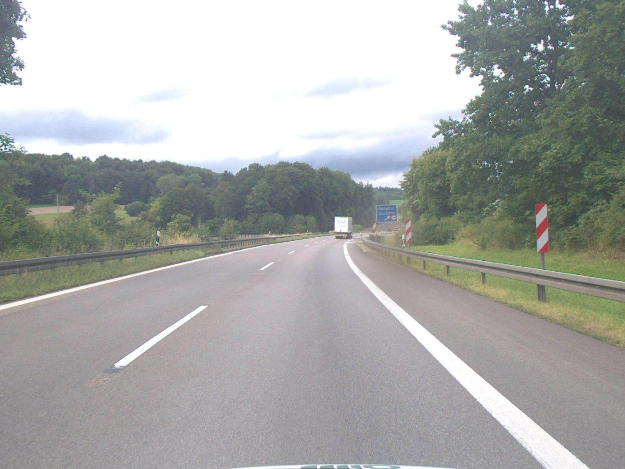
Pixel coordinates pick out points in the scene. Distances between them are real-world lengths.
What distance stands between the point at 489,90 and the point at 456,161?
8.94m

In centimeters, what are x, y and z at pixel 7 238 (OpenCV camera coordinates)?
(-1207, 17, 2503)

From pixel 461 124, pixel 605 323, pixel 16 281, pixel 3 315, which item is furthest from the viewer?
pixel 461 124

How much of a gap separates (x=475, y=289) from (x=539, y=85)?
17.7 m

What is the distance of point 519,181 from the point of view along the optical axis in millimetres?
27196

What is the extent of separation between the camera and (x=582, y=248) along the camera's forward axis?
978 inches

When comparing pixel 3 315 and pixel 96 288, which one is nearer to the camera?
pixel 3 315

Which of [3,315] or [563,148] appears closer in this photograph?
[3,315]

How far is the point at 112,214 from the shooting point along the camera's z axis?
44228 mm

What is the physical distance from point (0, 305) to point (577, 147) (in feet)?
69.8

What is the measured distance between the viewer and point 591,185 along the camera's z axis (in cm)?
2500

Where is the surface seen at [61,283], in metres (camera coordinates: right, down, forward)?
(-6.43, 1.21, 16.21)

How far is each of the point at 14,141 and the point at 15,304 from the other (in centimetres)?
998

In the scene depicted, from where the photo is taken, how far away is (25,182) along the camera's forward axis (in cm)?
2247

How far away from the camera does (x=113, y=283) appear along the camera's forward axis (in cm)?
1797

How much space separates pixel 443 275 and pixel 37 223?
1905 cm

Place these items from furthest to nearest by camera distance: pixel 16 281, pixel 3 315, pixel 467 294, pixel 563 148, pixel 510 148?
pixel 510 148, pixel 563 148, pixel 467 294, pixel 16 281, pixel 3 315

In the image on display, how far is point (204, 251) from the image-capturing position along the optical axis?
1519 inches

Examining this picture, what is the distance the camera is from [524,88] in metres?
32.3

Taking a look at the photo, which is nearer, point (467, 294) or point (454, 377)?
point (454, 377)

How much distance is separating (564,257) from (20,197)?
25.5 meters

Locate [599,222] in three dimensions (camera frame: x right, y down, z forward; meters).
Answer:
(10.69, -0.43, 23.40)

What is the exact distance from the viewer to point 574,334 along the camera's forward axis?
31.5ft
